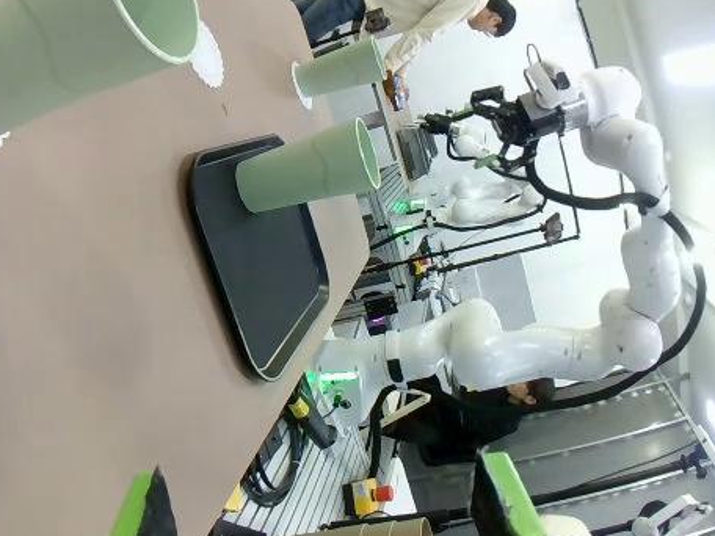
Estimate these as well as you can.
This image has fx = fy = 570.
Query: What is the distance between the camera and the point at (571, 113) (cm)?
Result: 87.5 cm
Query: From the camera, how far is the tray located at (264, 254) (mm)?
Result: 687 mm
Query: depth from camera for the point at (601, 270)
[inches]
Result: 149.8 in
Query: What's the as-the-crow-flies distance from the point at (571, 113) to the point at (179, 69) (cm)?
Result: 62.7 cm
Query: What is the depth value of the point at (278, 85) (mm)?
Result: 892 mm
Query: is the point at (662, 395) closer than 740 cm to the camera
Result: yes
